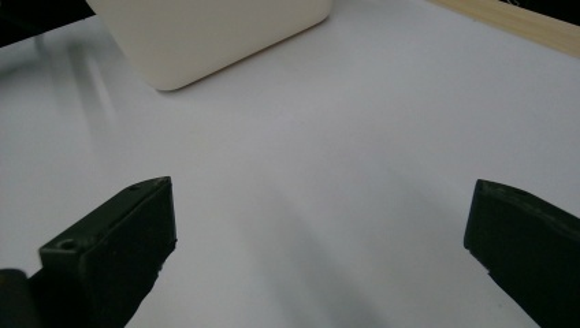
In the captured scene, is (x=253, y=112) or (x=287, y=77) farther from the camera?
(x=287, y=77)

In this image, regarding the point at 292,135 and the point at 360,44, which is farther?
the point at 360,44

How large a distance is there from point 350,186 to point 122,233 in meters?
0.177

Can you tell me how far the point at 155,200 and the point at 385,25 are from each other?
357mm

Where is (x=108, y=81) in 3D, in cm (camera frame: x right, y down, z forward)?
(-21.8, -10.0, 35.6)

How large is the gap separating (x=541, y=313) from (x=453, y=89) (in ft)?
0.803

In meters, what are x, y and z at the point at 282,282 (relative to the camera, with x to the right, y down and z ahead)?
(-0.004, 0.074, 0.185)

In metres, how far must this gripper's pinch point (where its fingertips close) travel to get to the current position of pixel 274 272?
0.102

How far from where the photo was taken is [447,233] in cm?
19.0

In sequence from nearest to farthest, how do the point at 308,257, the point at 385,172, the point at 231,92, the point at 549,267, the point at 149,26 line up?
1. the point at 549,267
2. the point at 308,257
3. the point at 385,172
4. the point at 149,26
5. the point at 231,92

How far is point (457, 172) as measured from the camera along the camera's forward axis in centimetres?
21.7

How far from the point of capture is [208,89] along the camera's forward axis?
1.046 feet

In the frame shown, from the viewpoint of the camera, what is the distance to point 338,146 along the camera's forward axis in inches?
9.74

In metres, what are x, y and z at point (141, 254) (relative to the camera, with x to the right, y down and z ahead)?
(-0.036, 0.022, 0.071)

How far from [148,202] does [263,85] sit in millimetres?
254

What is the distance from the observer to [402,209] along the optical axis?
0.671 ft

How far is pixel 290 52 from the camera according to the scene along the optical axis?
34.2cm

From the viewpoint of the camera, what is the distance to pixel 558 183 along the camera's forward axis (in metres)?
0.202

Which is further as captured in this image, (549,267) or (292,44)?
(292,44)

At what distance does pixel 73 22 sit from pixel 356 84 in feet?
1.565

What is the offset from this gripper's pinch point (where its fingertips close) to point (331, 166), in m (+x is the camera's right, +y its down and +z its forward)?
(0.025, -0.005, 0.123)

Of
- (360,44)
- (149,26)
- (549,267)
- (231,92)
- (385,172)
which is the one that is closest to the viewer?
(549,267)

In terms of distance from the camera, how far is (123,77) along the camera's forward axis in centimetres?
35.6

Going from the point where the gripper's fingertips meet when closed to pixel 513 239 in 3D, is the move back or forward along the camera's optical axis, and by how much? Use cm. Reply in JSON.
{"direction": "back", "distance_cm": 4.0}

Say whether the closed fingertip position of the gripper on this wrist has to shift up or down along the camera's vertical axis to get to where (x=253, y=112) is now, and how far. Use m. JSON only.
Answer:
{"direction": "up", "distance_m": 0.056}

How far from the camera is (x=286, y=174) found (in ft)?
0.777

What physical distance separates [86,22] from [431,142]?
537 millimetres
